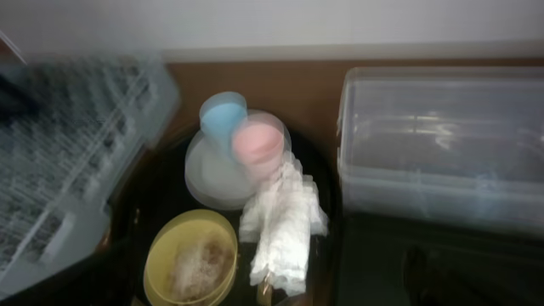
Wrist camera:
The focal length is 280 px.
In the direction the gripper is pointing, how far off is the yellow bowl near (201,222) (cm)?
23.9
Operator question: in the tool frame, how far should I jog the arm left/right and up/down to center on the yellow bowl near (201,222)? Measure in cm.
left 9.8, down 17.9
